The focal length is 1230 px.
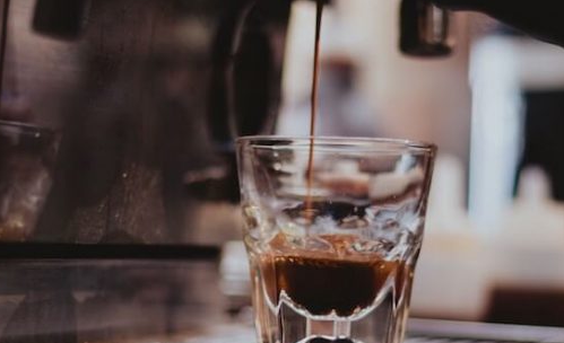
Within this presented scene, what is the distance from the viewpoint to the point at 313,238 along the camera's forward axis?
0.57 m

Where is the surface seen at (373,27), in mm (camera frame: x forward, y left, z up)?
(2608, -193, 302)

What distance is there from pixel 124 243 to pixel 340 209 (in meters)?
0.14

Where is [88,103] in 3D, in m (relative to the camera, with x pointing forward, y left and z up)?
(0.64, 0.10, 0.03)

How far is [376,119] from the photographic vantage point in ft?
8.23

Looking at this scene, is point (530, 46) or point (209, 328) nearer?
point (209, 328)

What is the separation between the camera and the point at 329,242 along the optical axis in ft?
1.85

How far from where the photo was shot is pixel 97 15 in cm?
63

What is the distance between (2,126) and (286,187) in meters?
0.14

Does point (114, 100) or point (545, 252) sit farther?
point (545, 252)

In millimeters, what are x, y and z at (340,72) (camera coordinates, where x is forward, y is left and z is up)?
(2406, -115, 191)

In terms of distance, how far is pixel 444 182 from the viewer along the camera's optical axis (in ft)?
4.55

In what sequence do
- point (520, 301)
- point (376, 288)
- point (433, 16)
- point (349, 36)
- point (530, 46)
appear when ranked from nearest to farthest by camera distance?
point (376, 288) → point (433, 16) → point (520, 301) → point (530, 46) → point (349, 36)

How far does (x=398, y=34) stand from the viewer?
28.4 inches

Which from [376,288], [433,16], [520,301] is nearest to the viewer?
[376,288]

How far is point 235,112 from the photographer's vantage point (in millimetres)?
769

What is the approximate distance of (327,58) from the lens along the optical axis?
2.37 meters

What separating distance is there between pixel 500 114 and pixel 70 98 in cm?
211

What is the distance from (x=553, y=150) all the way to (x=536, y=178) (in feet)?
2.26

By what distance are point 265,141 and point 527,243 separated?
0.71 meters

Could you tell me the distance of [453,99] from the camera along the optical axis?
8.94 feet

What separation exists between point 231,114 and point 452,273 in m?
0.48

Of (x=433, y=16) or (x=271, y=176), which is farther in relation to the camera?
(x=433, y=16)
